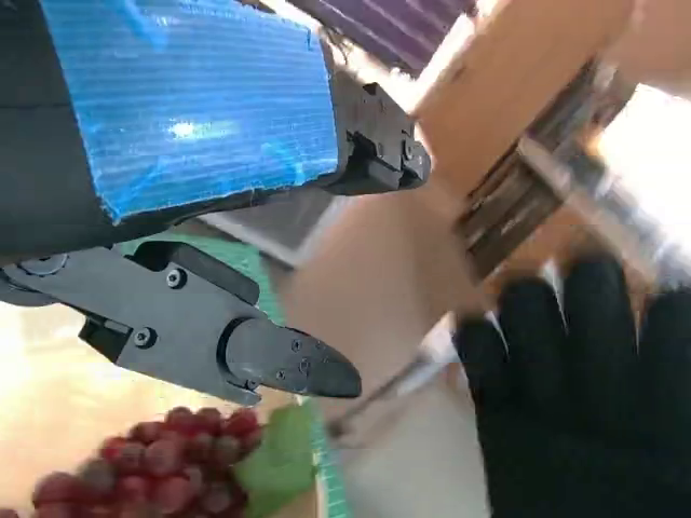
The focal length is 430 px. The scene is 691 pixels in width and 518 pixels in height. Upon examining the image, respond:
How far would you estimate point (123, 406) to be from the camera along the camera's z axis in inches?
11.47

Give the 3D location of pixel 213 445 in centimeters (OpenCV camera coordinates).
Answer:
(-8.6, 12.1, 27.6)

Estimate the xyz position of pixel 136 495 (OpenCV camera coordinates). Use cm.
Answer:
(-11.7, 13.3, 23.7)

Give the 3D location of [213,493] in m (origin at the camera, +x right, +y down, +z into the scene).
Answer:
(-0.081, 0.143, 0.259)

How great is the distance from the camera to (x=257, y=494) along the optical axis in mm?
267

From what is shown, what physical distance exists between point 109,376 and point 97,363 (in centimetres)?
1.3

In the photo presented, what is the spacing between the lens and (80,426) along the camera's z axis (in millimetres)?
266

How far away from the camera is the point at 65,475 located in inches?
9.29

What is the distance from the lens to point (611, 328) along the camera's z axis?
147 millimetres

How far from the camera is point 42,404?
10.34 inches

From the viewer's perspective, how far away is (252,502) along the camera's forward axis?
26.8 cm

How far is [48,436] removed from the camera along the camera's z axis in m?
0.252

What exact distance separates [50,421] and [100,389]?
0.118 ft

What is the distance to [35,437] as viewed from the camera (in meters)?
0.248

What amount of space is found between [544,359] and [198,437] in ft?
0.728
